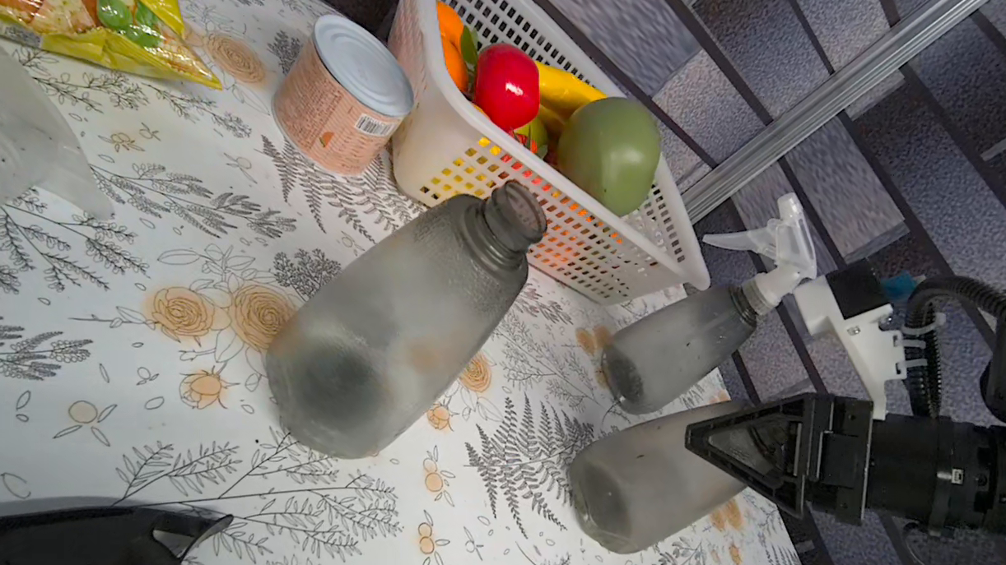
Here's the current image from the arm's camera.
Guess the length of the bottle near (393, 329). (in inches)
6.3in.
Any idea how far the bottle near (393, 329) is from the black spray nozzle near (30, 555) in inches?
5.5in.
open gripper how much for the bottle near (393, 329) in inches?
2.6in.
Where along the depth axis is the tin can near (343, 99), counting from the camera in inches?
13.9in.
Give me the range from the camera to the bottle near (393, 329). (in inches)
9.2in.
